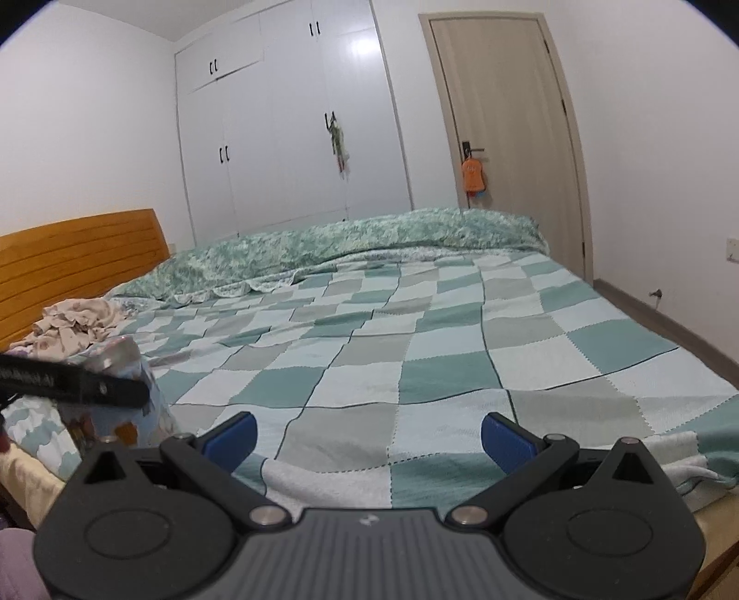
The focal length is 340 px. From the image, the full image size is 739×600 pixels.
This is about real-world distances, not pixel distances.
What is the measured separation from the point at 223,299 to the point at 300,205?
140.1cm

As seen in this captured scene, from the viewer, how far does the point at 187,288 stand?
1.229 metres

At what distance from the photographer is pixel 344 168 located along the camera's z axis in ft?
6.814

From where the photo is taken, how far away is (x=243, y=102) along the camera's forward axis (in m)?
1.985

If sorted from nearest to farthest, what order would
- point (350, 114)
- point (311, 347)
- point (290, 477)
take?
point (290, 477), point (311, 347), point (350, 114)

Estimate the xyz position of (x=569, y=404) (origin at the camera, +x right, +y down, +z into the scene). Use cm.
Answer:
(15.5, 5.7, 23.6)

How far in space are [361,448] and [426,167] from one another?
83.34 inches

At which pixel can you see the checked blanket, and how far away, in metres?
(415, 369), 0.375 metres

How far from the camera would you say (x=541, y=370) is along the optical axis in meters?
0.306

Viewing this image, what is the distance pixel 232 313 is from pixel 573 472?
875 millimetres

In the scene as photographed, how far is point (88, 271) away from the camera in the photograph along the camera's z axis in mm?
1351

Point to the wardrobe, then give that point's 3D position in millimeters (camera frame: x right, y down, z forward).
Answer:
(296, 129), at (-526, -1395, 2022)

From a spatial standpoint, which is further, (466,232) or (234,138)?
(234,138)

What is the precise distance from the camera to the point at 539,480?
0.067 m

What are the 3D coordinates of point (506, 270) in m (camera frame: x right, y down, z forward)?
(0.298, -0.139, 0.717)

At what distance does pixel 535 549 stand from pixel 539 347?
1.136ft

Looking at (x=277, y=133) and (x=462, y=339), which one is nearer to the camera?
(x=462, y=339)

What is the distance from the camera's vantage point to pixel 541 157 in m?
1.825

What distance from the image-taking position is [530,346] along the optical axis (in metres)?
0.359
